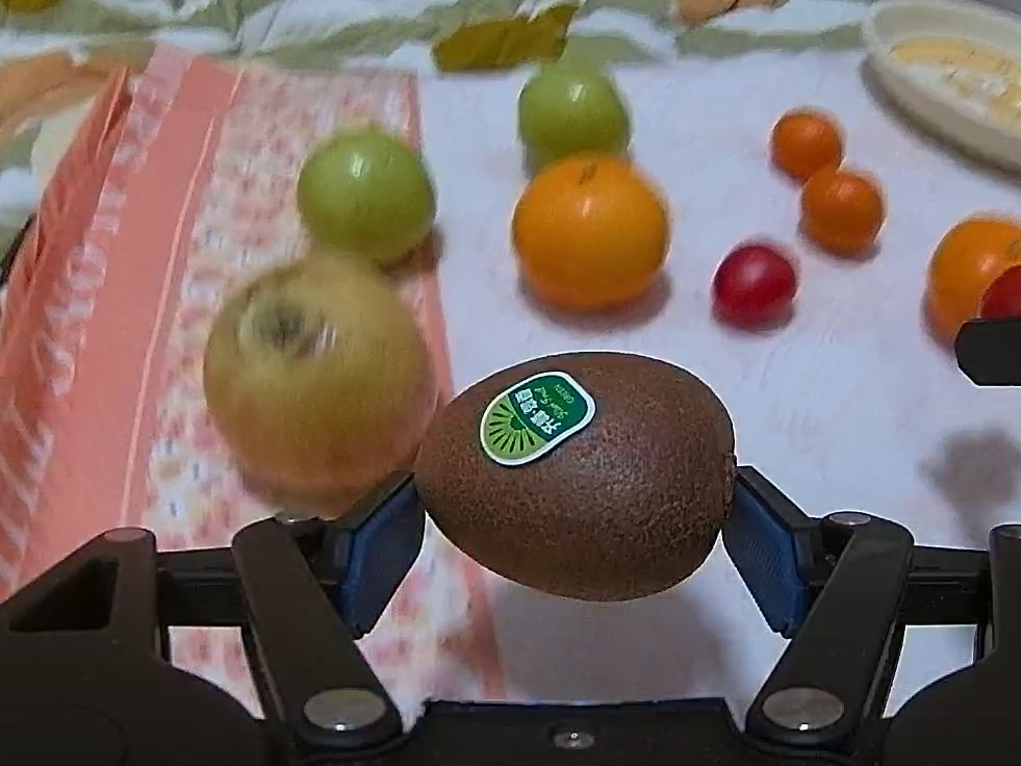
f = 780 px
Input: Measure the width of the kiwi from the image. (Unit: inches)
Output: 2.3
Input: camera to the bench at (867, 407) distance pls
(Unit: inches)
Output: 10.2
